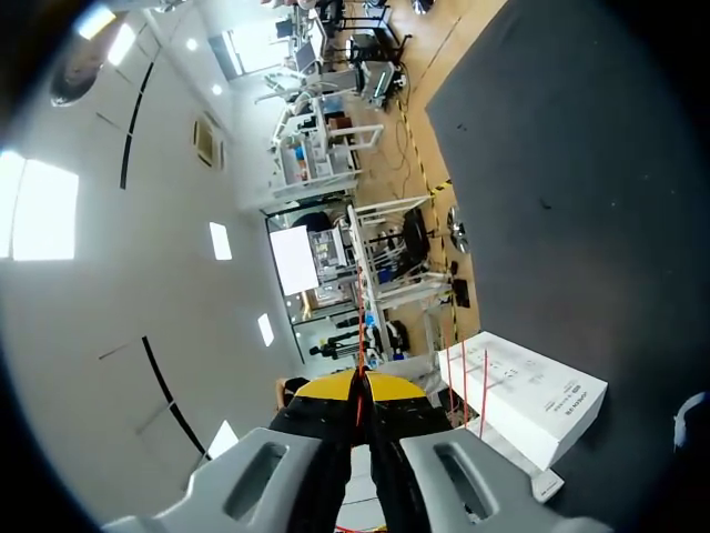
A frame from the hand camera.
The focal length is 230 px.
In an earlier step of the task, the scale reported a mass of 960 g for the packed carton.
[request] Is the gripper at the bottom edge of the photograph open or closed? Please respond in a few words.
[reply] Closed, or very nearly so.
[request] What's the z-distance of the point at x=175, y=178 from the camera?
[reply] 202.3 centimetres.
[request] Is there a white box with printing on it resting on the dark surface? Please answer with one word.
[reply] Yes
[request] Is the white block @ x=525, y=391 or is the point at x=494, y=338 the farther one from the camera?
[reply] The point at x=494, y=338.
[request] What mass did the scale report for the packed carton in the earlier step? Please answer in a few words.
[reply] 960 g
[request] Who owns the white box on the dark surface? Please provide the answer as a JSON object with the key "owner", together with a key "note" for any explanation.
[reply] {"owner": null, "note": "The owner cannot be determined from the photograph."}
[request] Estimate how far from the lens the point at x=174, y=188 is.
[reply] 202.1 centimetres.
